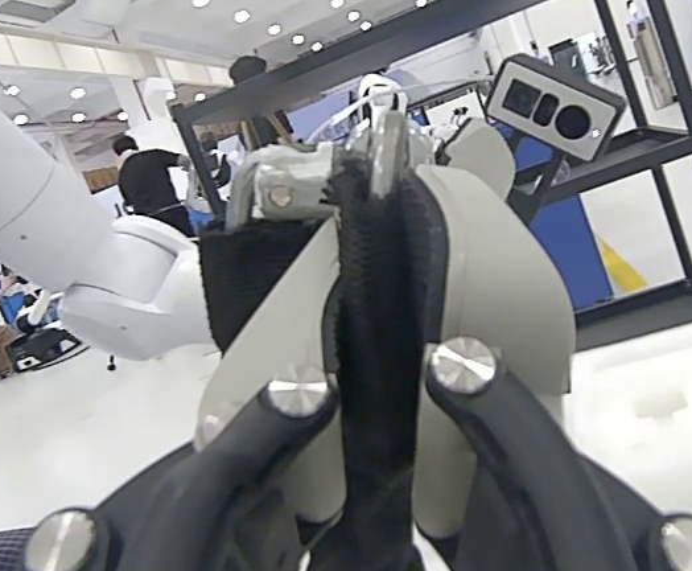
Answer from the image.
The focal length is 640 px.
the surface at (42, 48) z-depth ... 6.38 m
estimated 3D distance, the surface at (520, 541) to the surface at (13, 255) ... 0.53 m
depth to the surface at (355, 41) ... 0.98 m
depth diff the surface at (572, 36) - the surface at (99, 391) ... 1.74 m
